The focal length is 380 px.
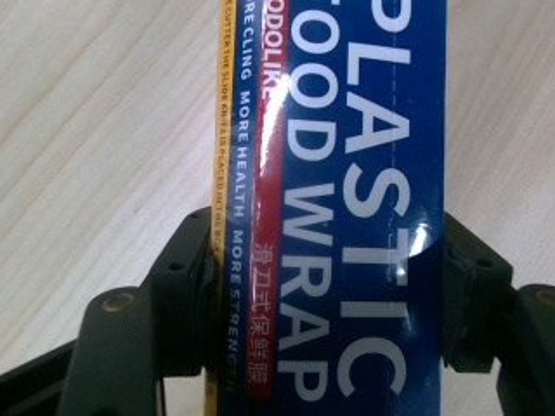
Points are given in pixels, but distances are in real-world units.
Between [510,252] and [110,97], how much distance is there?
183 millimetres

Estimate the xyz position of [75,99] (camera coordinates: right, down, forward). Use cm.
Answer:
(-8.3, -4.5, 15.4)

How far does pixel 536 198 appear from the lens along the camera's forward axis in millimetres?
164

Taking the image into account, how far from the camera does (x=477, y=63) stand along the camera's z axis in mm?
163

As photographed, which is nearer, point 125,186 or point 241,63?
point 241,63

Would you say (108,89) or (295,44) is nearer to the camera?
(295,44)

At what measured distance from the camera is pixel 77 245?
153 mm

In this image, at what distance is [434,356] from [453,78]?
0.128 m

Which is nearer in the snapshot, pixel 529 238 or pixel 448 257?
pixel 448 257

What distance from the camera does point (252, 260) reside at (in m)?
0.079

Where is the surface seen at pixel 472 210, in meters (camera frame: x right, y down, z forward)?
(0.084, 0.001, 0.162)

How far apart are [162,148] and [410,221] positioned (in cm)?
11.0

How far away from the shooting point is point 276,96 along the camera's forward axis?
81 millimetres

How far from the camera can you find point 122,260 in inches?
6.05

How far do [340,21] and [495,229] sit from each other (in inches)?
4.88

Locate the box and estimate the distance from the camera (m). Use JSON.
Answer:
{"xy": [344, 130], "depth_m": 0.081}

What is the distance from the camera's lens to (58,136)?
15.3 cm

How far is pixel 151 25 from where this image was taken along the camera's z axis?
156 millimetres
